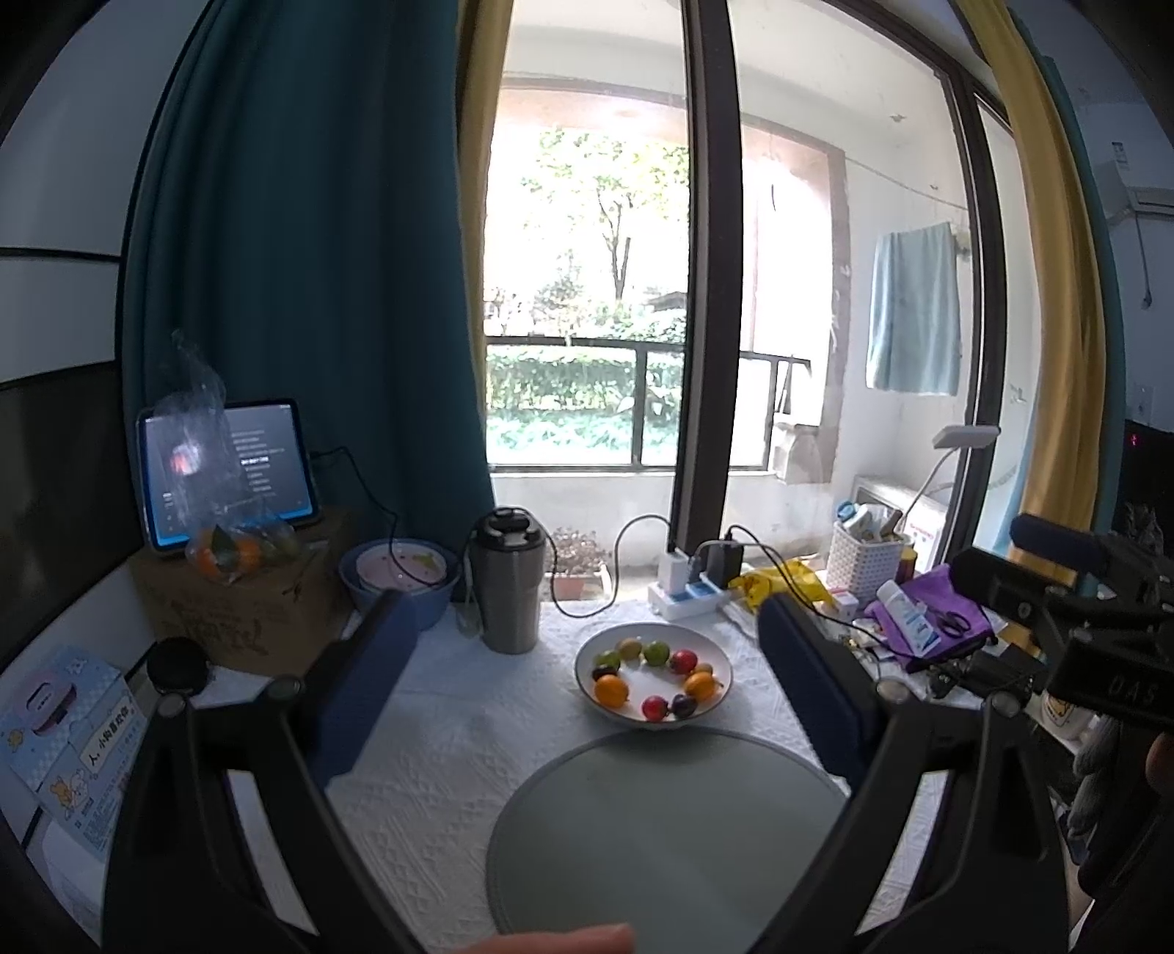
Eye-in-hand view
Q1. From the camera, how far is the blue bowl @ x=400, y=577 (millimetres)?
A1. 554 mm

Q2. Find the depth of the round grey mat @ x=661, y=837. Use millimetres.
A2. 275 mm

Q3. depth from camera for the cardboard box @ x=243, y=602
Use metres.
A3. 0.356 m

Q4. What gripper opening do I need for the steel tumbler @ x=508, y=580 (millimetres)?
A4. 81 mm

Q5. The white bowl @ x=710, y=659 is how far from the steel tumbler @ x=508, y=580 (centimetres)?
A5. 25.5 cm

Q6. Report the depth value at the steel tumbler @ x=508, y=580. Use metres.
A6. 0.487 m

